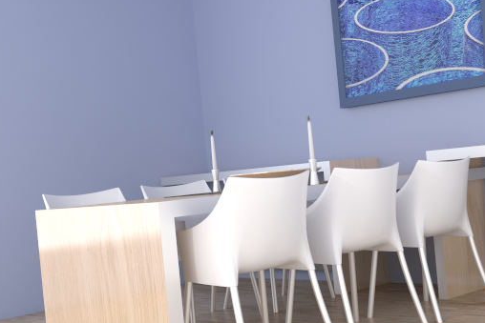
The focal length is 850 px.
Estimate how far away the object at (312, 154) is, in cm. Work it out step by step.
Edges: (309, 115), (312, 185)
Real size ≈ 33.9 cm
Size in the image = sqrt((312 - 309)^2 + (185 - 115)^2) = 70 px
Distance from the camera = focal length * real size / size in the image = 850 * 33.9 / 70 = 411.6 cm
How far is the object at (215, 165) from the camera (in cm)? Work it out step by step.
Edges: (213, 130), (216, 192)
Real size ≈ 33.6 cm
Size in the image = sqrt((216 - 213)^2 + (192 - 130)^2) = 62 px
Distance from the camera = focal length * real size / size in the image = 850 * 33.6 / 62 = 460.6 cm
